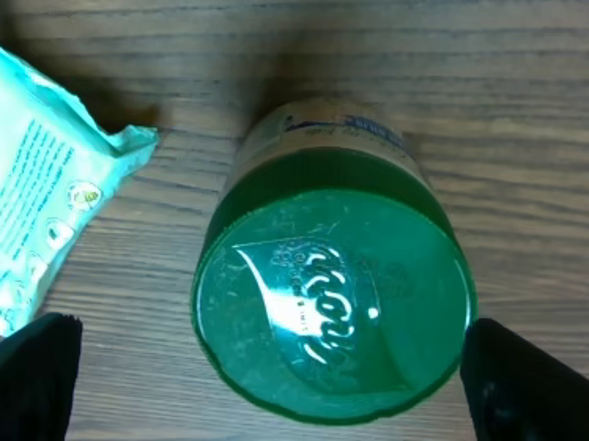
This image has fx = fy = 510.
1. Reading the photo row by row from the top, which of the green-lidded jar or the teal packet located at (13, 166) would you reach first?
the teal packet
2. Would pushing the teal packet located at (13, 166) toward the gripper mean moving it rightward in the camera's view?
yes
3. Were the photo printed and hung upside down on a wall, which of the green-lidded jar or the teal packet located at (13, 166) would be seen nearer the floor?
the teal packet
4. After a horizontal flip of this photo, the teal packet located at (13, 166) would be on which side of the gripper: right or left?
right
